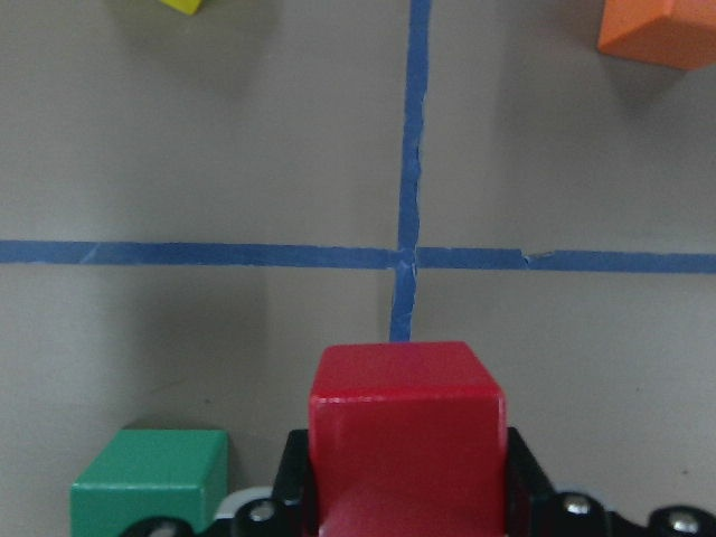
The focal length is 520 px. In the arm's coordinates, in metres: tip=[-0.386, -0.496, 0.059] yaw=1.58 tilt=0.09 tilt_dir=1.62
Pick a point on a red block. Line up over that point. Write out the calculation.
Red block: pixel (408, 430)
Where the gripper would land: (401, 456)
Gap right in the picture ≈ -0.003 m
Gap up in the picture ≈ 0.022 m
Picture right, in the arm's axes = (cos(yaw), sin(yaw)) = (cos(1.58), sin(1.58)) = (-0.009, 1.000)
Picture up, in the arm's axes = (-sin(yaw), cos(yaw)) = (-1.000, -0.009)
Move = gap right × picture right + gap up × picture up = -0.003 × (-0.009, 1.000) + 0.022 × (-1.000, -0.009) = (-0.022, -0.003) m
Target = tip + move = (-0.386, -0.496) + (-0.022, -0.003) = (-0.408, -0.499) m
Length of the move = √((-0.022)² + (-0.003)²) = 0.022 m
Already lined up (within 0.02 m)? 0.022 ≥ 0.02, so no
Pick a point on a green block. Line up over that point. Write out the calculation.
Green block: pixel (150, 472)
Where the gripper would land: (401, 456)
Gap right in the picture ≈ -0.090 m
Gap up in the picture ≈ -0.022 m
Picture right, in the arm's axes = (cos(yaw), sin(yaw)) = (cos(1.58), sin(1.58)) = (-0.009, 1.000)
Picture up, in the arm's axes = (-sin(yaw), cos(yaw)) = (-1.000, -0.009)
Move = gap right × picture right + gap up × picture up = -0.090 × (-0.009, 1.000) + (-0.022) × (-1.000, -0.009) = (0.023, -0.090) m
Target = tip + move = (-0.386, -0.496) + (0.023, -0.090) = (-0.363, -0.586) m
Length of the move = √(0.023² + (-0.090)²) = 0.093 m
Already lined up (within 0.02 m)? 0.093 ≥ 0.02, so no
